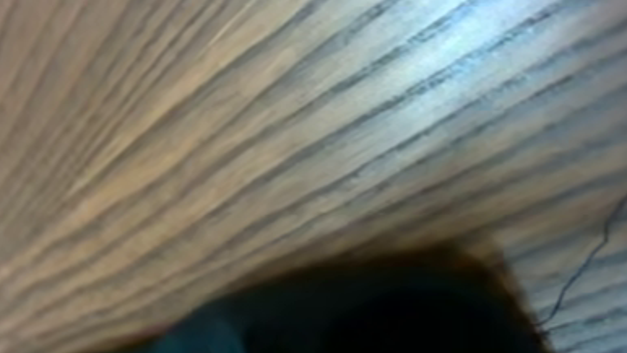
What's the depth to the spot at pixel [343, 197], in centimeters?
12.1 cm, roughly.
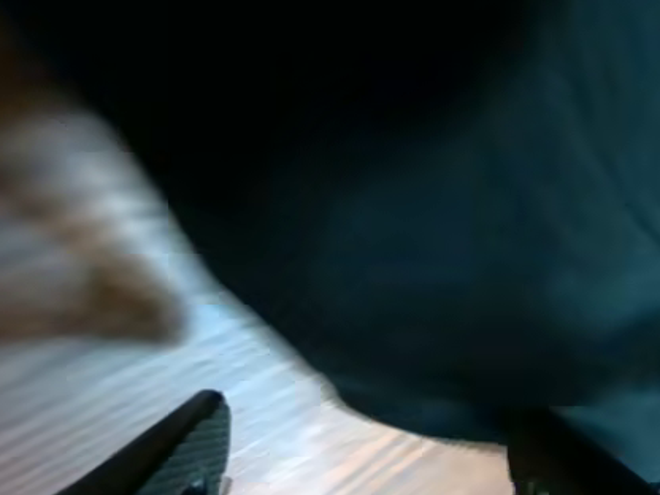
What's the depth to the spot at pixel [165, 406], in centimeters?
11.3 cm, roughly.
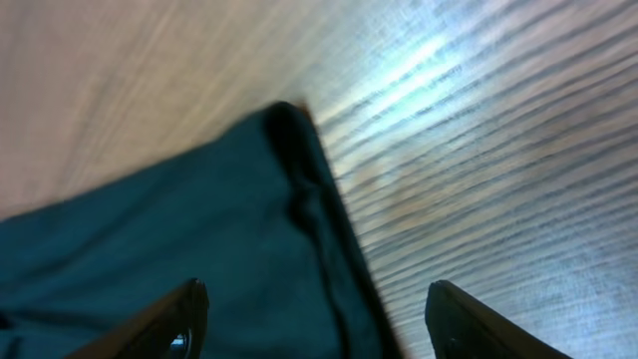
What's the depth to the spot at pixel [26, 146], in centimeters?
30.1 cm, roughly.
